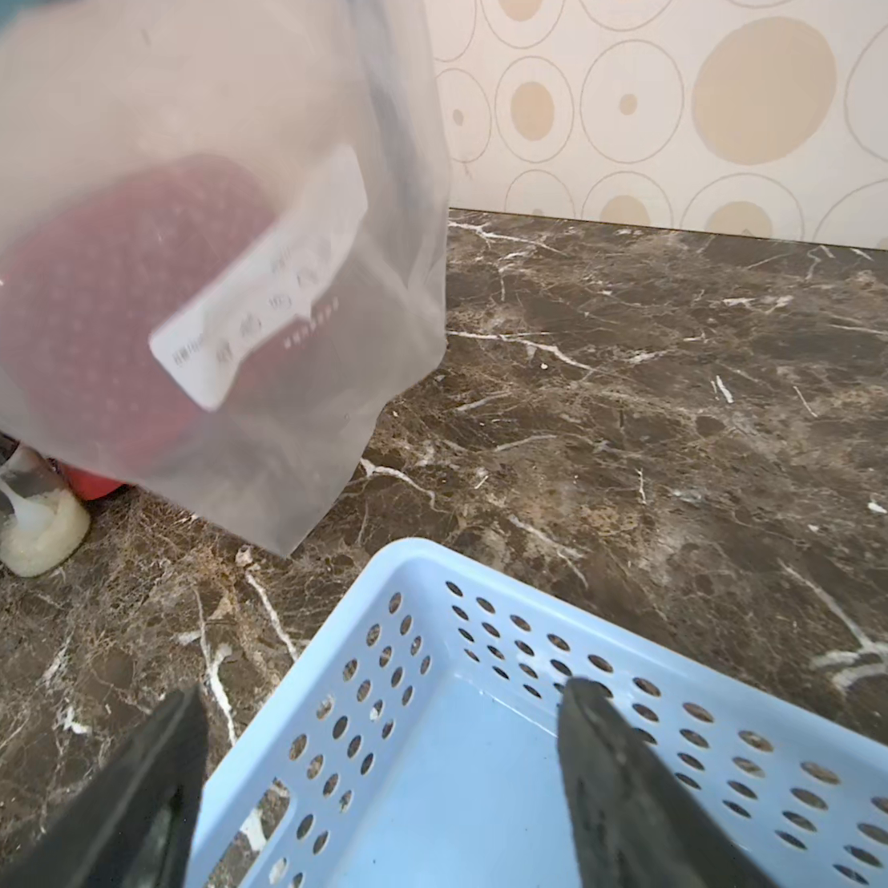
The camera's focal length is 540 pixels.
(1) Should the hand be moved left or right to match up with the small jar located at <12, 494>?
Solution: left
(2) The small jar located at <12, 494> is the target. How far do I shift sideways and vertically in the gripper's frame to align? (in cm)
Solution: left by 26.5 and down by 13.6
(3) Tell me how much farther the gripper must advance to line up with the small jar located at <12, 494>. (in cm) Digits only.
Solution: 25.1
